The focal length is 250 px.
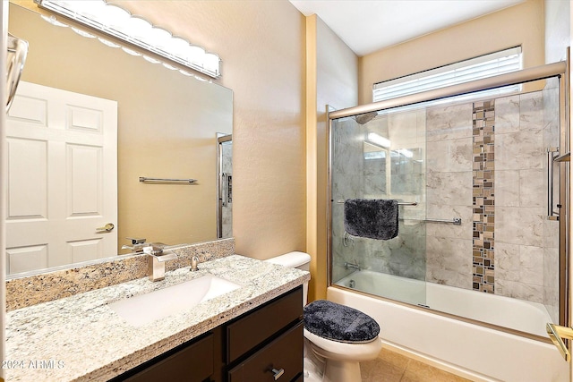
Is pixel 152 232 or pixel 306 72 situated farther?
pixel 306 72

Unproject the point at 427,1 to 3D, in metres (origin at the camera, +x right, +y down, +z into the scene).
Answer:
(1.09, -1.46, 1.96)

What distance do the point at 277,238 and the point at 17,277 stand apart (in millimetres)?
1302

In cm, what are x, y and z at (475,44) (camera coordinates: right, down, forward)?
(165, -128, 222)

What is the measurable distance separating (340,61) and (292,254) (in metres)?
1.87

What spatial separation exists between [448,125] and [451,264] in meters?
1.26

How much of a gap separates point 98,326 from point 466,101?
2.69 meters

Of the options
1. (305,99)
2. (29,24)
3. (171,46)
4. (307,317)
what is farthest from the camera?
(305,99)

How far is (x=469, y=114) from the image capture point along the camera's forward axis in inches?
87.2

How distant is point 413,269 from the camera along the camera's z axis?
7.40 ft

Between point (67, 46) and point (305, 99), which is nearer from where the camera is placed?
point (67, 46)

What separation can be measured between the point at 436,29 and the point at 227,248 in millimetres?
2655

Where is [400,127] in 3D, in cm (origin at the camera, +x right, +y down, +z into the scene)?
(102, -57, 228)

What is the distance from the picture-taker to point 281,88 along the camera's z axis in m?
1.88

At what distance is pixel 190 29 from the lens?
129 cm

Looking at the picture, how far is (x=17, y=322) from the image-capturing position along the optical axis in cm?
69

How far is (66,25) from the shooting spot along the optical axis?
0.92 m

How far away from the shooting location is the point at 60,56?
900 mm

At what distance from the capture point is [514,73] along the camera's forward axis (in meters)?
1.52

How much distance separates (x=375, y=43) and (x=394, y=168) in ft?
4.26

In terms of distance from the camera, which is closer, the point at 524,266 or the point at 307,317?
the point at 307,317

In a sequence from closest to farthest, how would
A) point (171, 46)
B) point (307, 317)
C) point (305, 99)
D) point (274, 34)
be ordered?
point (171, 46), point (307, 317), point (274, 34), point (305, 99)

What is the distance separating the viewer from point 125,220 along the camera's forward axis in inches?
41.9
